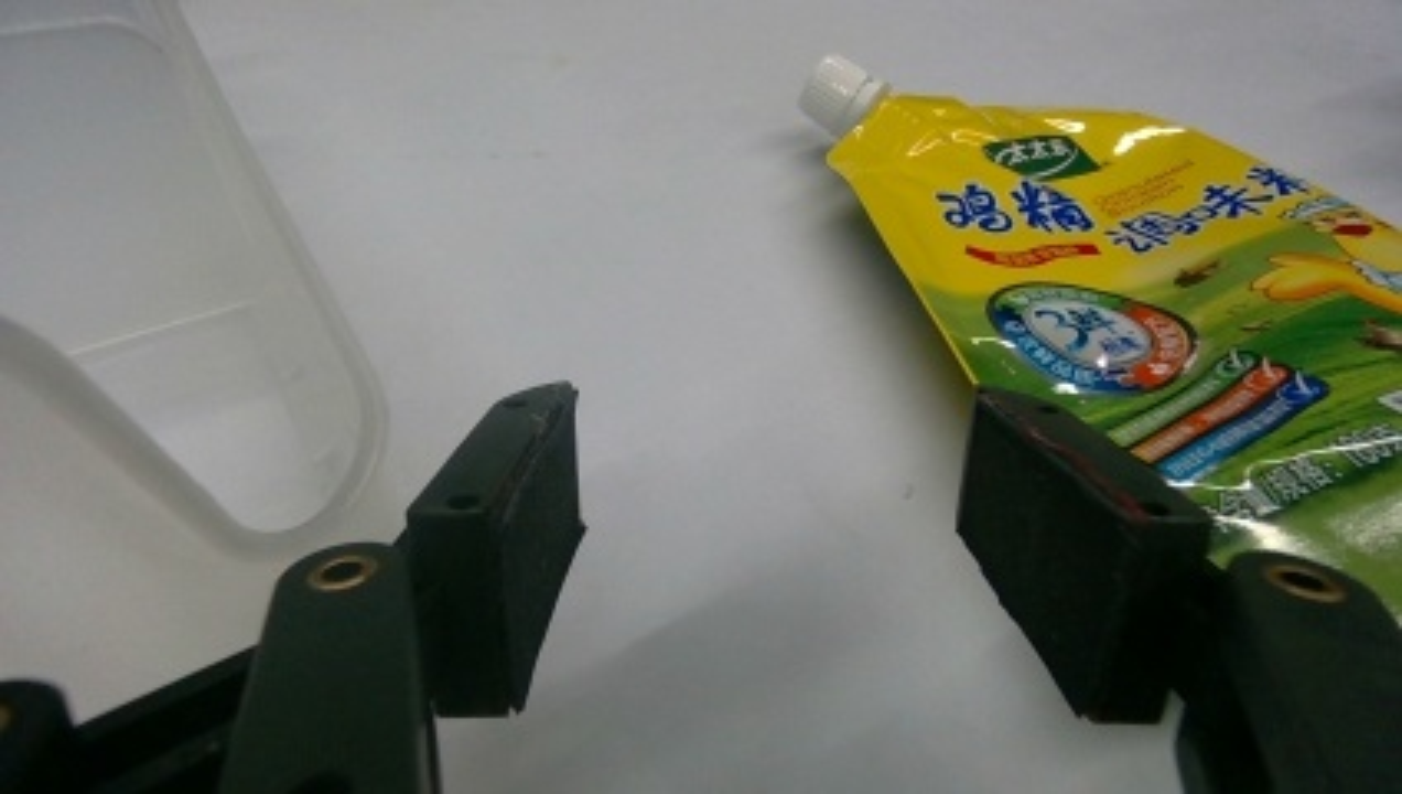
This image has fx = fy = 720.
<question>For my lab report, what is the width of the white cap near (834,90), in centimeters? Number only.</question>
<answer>2.1</answer>
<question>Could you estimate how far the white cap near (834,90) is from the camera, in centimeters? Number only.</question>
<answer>21.8</answer>
